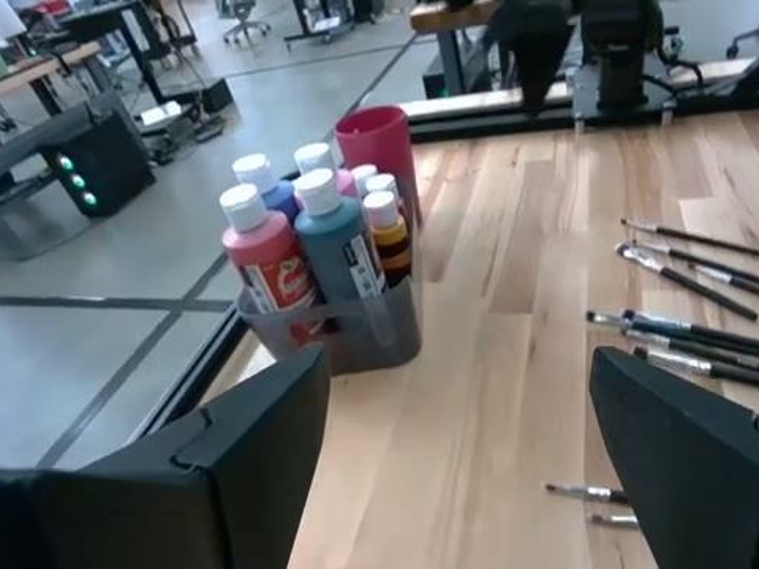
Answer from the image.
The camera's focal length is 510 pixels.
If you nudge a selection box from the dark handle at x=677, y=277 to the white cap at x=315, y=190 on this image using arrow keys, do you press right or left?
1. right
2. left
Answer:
2
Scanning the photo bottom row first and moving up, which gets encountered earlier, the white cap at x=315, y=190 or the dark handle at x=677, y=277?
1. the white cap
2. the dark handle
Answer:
2
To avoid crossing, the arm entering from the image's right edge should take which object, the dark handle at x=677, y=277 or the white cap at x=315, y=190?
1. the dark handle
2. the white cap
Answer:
1
